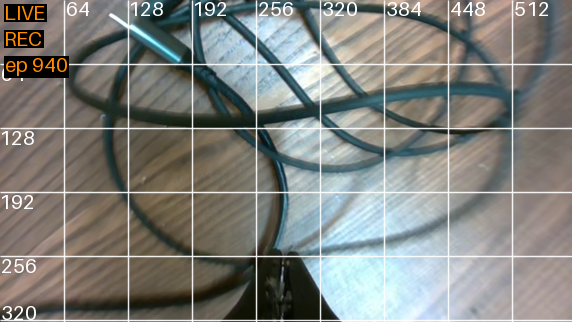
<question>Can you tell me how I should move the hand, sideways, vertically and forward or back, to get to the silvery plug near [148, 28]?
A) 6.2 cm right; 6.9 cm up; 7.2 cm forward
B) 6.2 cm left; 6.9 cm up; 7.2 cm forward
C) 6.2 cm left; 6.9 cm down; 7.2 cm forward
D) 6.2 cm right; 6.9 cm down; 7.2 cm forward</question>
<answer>B)</answer>
